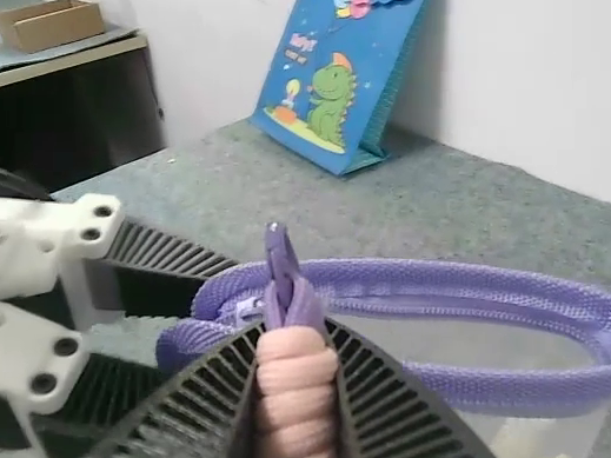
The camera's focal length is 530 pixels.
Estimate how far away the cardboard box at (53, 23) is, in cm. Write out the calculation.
Physical size ≈ 21.5 cm
Edge pixels: (1, 35), (101, 14)
Size in pixels = sqrt((101 - 1)^2 + (35 - 14)^2) = 102 px
Distance = focal length * physical size / size in pixels = 530 * 21.5 / 102 = 111.7 cm
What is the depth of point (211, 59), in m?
0.985
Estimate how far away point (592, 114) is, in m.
0.508
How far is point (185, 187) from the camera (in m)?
0.621
